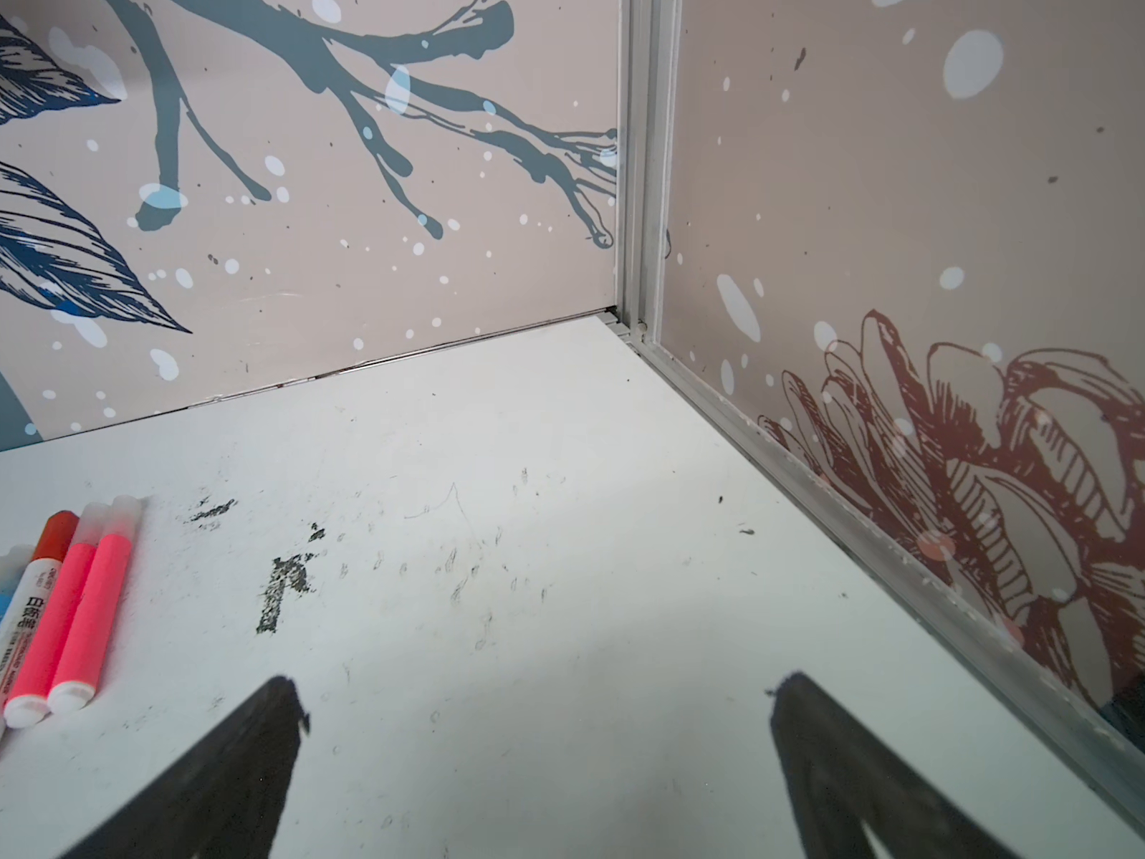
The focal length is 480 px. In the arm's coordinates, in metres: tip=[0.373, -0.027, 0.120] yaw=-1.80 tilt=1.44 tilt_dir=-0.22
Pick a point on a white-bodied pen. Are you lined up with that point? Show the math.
White-bodied pen: at (12, 653)
Where the gripper would land if lowered vertically: below the image
Offset right in the image: about -0.249 m
Offset up in the image: about 0.083 m
Image right, in the arm's axes = (cos(yaw), sin(yaw)) = (cos(-1.80), sin(-1.80)) = (-0.227, -0.974)
Image up, in the arm's axes = (-sin(yaw), cos(yaw)) = (0.974, -0.227)
Move = offset right * image right + offset up * image up = -0.249 * (-0.227, -0.974) + 0.083 * (0.974, -0.227) = (0.137, 0.224) m
New position = tip + move = (0.373, -0.027) + (0.137, 0.224) = (0.510, 0.197) m
Distance to move = sqrt(0.137^2 + 0.224^2) = 0.263 m
Lined up (within 0.02 m)? 0.263 >= 0.02, so no
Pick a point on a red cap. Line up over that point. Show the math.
Red cap: at (59, 531)
Where the gripper would land if lowered vertically: below the image
Offset right in the image: about -0.285 m
Offset up in the image: about 0.154 m
Image right, in the arm's axes = (cos(yaw), sin(yaw)) = (cos(-1.80), sin(-1.80)) = (-0.227, -0.974)
Image up, in the arm's axes = (-sin(yaw), cos(yaw)) = (0.974, -0.227)
Move = offset right * image right + offset up * image up = -0.285 * (-0.227, -0.974) + 0.154 * (0.974, -0.227) = (0.215, 0.243) m
New position = tip + move = (0.373, -0.027) + (0.215, 0.243) = (0.588, 0.216) m
Distance to move = sqrt(0.215^2 + 0.243^2) = 0.324 m
Already lined up (within 0.02 m)? 0.324 >= 0.02, so no
